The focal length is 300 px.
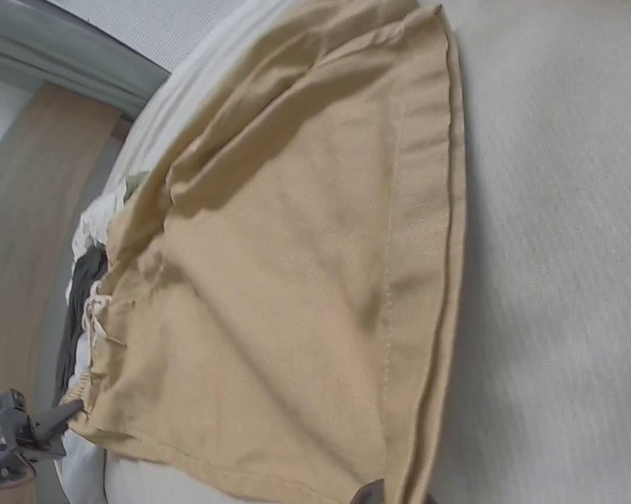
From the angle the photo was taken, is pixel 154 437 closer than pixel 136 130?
Yes

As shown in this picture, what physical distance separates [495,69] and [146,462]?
0.354 meters

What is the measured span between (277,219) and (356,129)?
63 mm

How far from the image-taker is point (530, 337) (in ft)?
0.226

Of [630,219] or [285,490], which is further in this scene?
[285,490]

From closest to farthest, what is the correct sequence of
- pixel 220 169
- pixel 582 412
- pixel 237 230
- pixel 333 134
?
1. pixel 582 412
2. pixel 333 134
3. pixel 237 230
4. pixel 220 169

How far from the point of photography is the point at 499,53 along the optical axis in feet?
0.369

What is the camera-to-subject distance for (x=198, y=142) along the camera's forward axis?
23.6 cm

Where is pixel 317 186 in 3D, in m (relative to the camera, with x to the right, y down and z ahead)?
(0.000, -0.033, 0.159)

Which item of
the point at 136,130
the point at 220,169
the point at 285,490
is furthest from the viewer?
the point at 136,130

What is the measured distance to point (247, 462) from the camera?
0.429ft

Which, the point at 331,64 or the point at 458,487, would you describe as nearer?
the point at 458,487

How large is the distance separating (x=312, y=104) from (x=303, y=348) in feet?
0.458

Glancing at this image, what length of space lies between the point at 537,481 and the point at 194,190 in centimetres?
26.5

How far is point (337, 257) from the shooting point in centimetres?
13.3

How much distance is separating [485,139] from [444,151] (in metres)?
0.018

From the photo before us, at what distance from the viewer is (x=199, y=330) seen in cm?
19.6

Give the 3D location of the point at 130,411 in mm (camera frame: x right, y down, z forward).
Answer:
(-177, 131, 240)

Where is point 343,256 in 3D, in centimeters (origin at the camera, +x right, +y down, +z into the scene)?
(1.2, 0.2, 13.1)

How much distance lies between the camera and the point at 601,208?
0.066 meters

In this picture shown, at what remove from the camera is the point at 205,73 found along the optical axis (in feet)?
1.750

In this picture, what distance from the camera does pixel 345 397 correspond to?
104 millimetres

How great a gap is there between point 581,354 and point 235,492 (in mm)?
170
